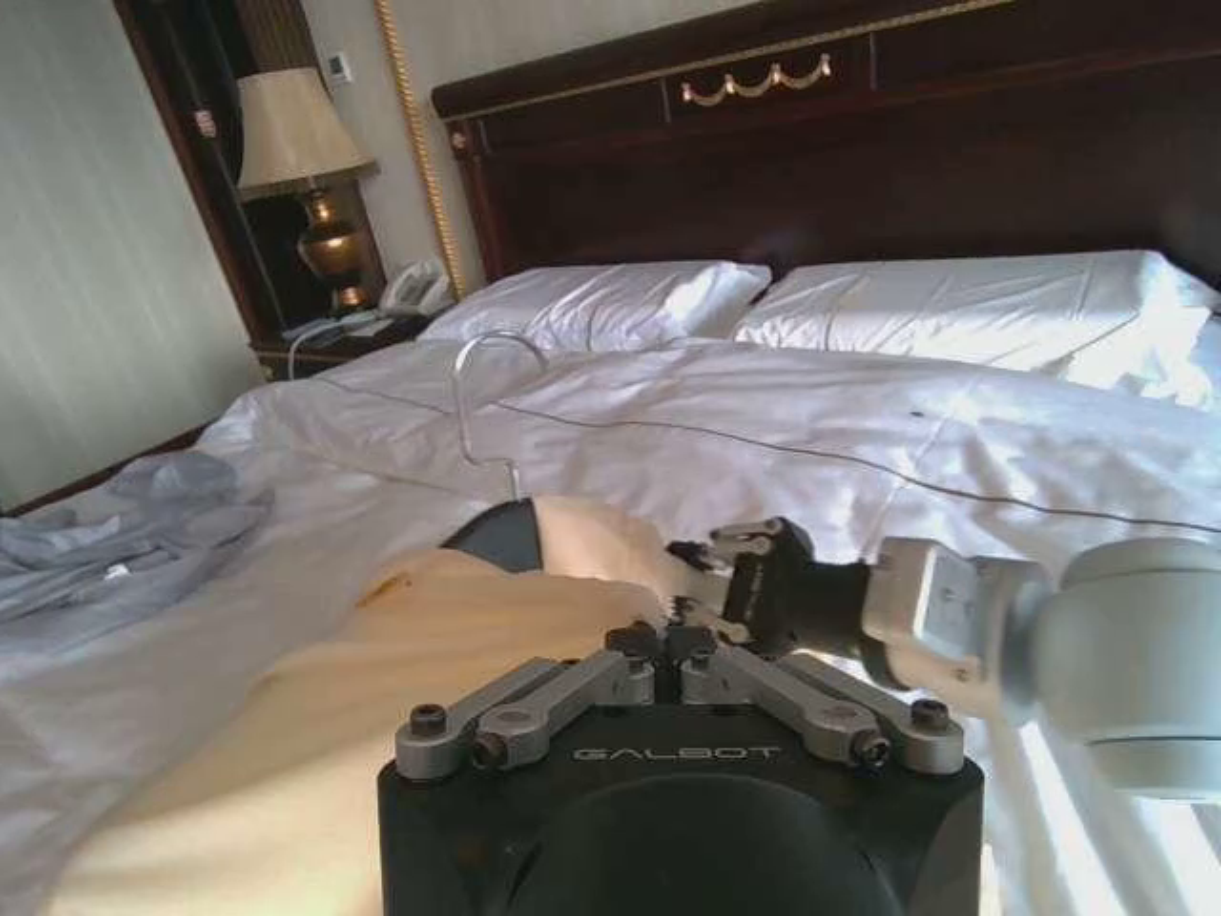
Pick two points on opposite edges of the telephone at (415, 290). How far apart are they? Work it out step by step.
Real span ≈ 22.2 cm
Edges: (380, 300), (450, 281)
Span in pixels = sqrt((450 - 380)^2 + (300 - 281)^2) = 73 px
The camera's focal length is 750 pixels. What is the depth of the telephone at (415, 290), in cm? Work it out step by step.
Distance = focal length * real span / span in pixels = 750 * 22.2 / 73 = 228.1 cm
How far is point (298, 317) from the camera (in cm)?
355.7
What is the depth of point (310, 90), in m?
2.21
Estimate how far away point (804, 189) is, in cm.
165.1
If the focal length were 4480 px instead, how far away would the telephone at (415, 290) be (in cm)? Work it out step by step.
Distance = focal length * real span / span in pixels = 4480 * 22.2 / 73 = 1362.4 cm
